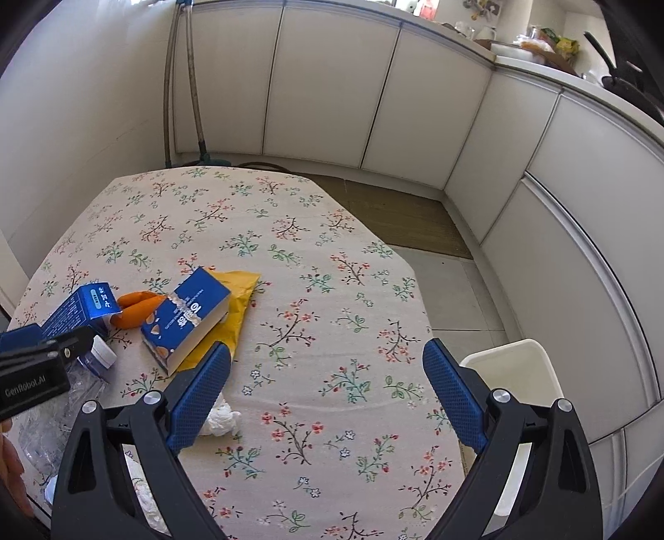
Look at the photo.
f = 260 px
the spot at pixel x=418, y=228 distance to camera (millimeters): 925
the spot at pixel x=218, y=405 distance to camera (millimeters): 177
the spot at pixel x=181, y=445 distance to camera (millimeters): 58
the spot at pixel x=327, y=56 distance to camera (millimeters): 638
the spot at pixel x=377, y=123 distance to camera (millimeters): 837
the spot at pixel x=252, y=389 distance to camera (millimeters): 210
